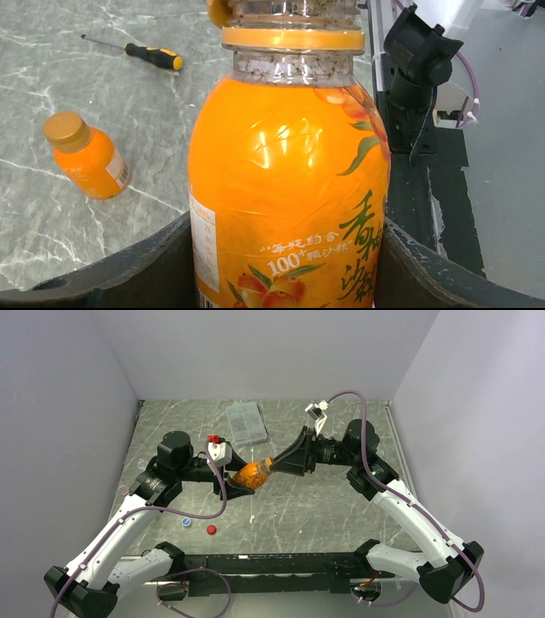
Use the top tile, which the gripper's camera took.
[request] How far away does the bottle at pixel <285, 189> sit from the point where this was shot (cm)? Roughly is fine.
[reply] 9
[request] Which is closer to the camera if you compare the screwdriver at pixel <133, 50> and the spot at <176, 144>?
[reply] spot at <176, 144>
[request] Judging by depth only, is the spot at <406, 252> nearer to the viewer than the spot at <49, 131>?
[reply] Yes.
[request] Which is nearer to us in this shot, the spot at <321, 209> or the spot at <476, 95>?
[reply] spot at <321, 209>
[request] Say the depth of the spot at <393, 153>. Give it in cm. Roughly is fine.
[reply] 52
